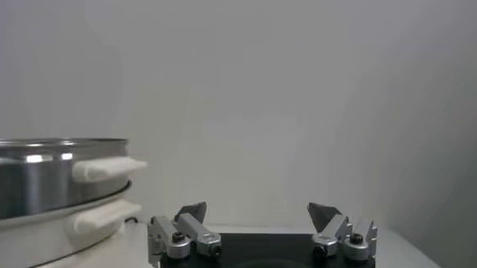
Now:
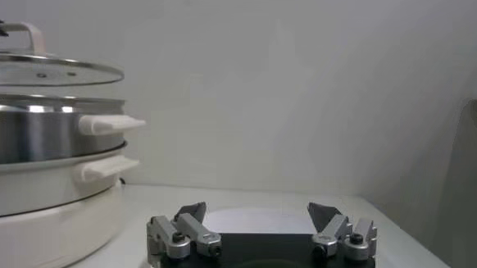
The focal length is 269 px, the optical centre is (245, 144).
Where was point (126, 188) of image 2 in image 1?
[137, 228]
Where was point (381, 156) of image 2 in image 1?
[411, 186]
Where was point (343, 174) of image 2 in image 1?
[369, 207]
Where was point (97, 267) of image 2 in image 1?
out of view
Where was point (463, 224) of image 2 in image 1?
out of view
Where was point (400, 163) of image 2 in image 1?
[434, 193]
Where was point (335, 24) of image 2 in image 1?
[348, 48]
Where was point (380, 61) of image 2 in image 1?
[401, 83]
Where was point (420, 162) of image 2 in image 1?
[457, 191]
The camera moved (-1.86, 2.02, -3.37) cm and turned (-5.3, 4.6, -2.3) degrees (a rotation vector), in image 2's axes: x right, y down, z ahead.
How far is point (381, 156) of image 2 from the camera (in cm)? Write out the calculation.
Match in image 1: (411, 186)
Lens distortion: small
With the camera's turn undone = (411, 186) rotated by (5.3, -4.6, 2.3) degrees = (380, 165)
Parallax in y = 165 - 156 = 9 px, too small to triangulate
Depth by eye ≈ 68.1 cm
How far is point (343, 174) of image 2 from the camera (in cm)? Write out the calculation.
Match in image 1: (369, 207)
Lens distortion: small
With the camera's turn undone = (369, 207) rotated by (5.3, -4.6, 2.3) degrees = (340, 184)
Parallax in y = 184 - 174 = 10 px
Pixels from centre = 184 - 144 = 40 px
Depth = (focal length * move down - pixels from centre * move ahead) / parallax = (269 * 2.02 - 40 * (-3.37)) / 10 = (543.38 - (-134.8)) / 10 = 678.18 / 10 = 67.8 cm
